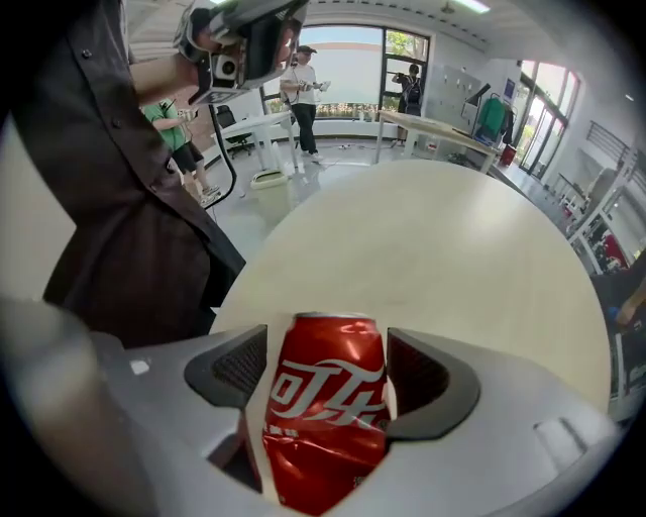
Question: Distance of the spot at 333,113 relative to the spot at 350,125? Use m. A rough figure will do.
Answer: 0.5 meters.

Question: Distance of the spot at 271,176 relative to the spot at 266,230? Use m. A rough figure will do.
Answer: 1.0 meters.

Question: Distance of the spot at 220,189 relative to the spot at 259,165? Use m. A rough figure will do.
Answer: 0.8 meters.

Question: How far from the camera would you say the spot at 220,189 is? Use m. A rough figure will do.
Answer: 1.8 meters.

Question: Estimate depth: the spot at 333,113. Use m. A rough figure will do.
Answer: 2.6 meters.

